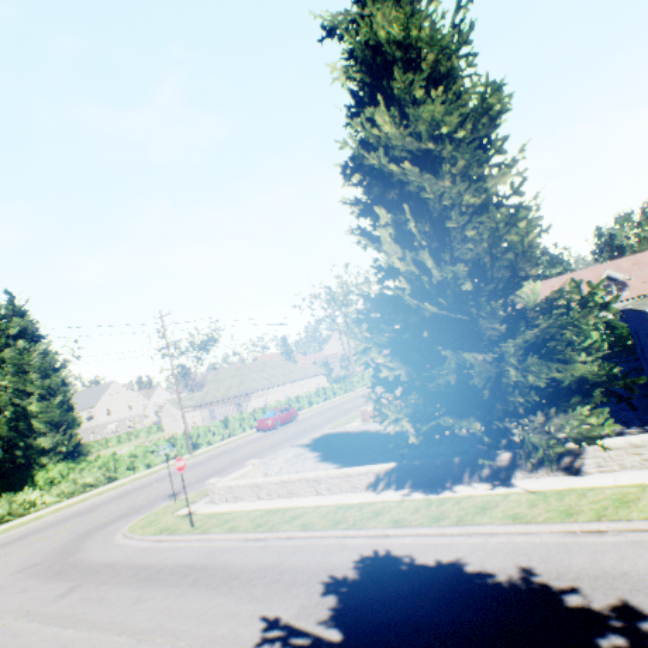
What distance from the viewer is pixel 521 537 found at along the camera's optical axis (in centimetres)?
908

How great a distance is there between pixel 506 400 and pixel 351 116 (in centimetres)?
972

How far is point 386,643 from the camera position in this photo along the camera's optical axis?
6.65m

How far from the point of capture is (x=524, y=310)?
1405cm

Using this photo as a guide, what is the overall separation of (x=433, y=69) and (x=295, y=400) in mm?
41801

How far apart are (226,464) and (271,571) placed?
1753 cm

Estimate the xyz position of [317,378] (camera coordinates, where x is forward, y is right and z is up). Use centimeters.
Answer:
(7486, -139, -910)

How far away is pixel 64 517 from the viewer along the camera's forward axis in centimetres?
2210

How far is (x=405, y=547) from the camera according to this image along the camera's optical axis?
9783mm

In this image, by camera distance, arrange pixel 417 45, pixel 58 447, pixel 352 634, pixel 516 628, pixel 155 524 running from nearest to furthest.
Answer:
pixel 516 628 → pixel 352 634 → pixel 417 45 → pixel 155 524 → pixel 58 447

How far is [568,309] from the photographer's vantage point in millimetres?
11676

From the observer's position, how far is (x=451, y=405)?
12.2m

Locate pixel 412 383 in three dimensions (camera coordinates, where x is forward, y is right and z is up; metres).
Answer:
(13.84, 2.58, -1.82)

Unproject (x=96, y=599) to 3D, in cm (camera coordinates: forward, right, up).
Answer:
(1061, -560, -675)

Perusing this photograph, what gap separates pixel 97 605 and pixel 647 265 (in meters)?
57.5

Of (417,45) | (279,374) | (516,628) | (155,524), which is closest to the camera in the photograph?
(516,628)

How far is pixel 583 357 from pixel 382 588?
9042mm

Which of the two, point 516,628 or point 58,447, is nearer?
point 516,628

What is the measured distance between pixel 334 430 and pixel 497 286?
18.7m

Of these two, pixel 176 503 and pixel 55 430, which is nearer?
pixel 176 503

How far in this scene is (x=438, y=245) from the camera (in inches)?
498

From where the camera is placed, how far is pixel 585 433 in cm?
1073

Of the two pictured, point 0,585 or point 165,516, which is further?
point 165,516
